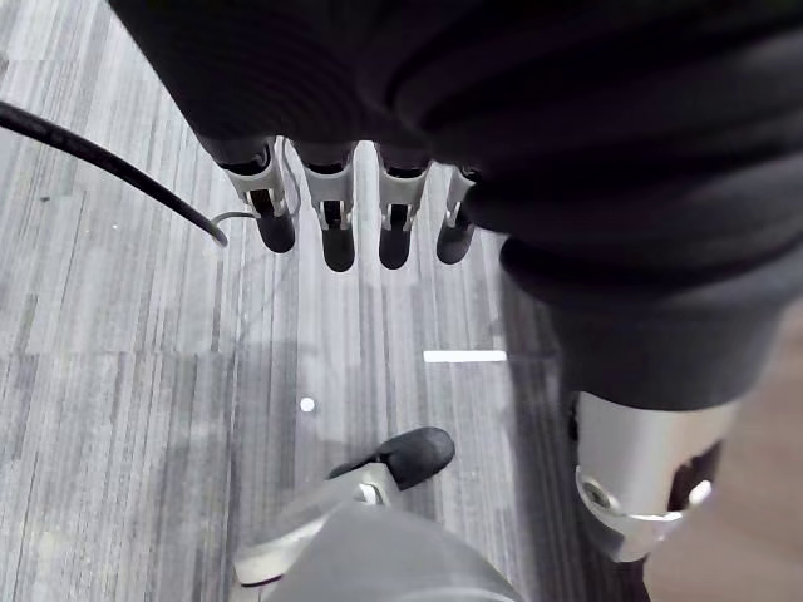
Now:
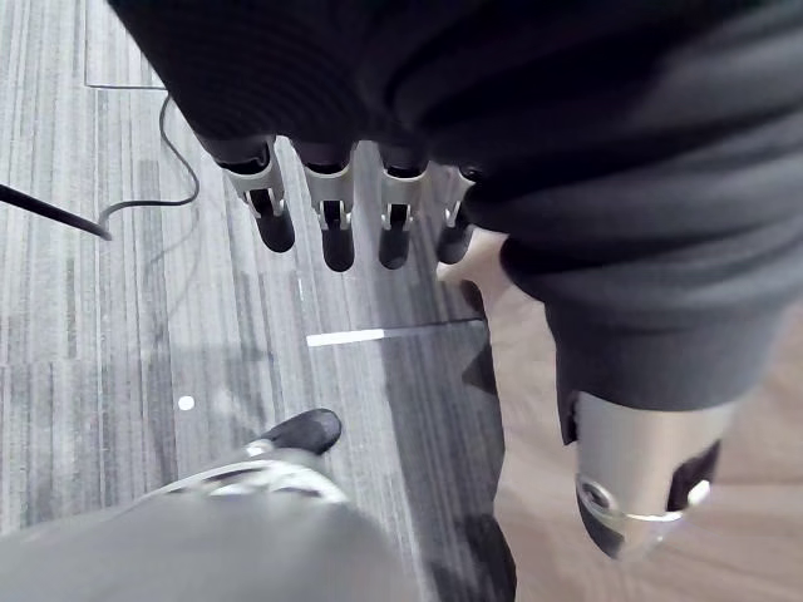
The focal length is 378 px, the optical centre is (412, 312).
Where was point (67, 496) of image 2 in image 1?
[198, 478]
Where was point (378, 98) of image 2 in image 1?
on the gripper
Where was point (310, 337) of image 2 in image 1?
[427, 353]
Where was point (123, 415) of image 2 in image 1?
[252, 410]
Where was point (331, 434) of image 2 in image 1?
[444, 456]
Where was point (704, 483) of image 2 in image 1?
on the gripper
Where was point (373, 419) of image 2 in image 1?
[487, 446]
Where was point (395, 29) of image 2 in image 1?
on the gripper
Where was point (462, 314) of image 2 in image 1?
hidden
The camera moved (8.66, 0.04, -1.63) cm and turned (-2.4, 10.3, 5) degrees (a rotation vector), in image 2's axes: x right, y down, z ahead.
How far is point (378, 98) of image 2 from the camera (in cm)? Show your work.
In image 1: it moves with the camera, so can't triangulate
Estimated depth ≈ 6.4 cm
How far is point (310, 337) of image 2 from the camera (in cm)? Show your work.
In image 1: (427, 353)
Lens distortion: small
Without the rotation = (427, 353) rotated by (2.4, -10.3, -5) degrees = (362, 339)
Disparity in x = 362 - 310 = 52 px
Pixels from centre = 362 - 412 = -50 px
Depth = (focal length × move right - pixels from centre × move ahead) / disparity = (378 × 8.66 - (-50) × (-1.63)) / 52 = (3273.48 - 81.5) / 52 = 3191.98 / 52 = 61.4 cm
